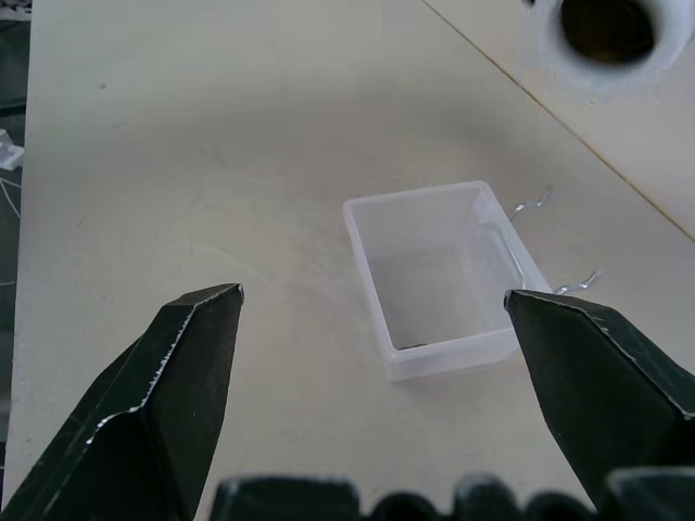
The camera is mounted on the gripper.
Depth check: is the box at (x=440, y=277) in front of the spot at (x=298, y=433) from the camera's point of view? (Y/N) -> N
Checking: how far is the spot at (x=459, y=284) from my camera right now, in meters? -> 0.232 m from the camera.
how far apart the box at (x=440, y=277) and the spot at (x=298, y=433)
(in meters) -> My estimate is 0.112 m.
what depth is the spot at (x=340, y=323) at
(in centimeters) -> It's roughly 21.3 cm from the lens.
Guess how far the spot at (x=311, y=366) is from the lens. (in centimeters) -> Estimated at 19.7 cm.
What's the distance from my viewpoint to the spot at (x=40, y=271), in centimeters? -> Roughly 22.8 cm from the viewpoint.
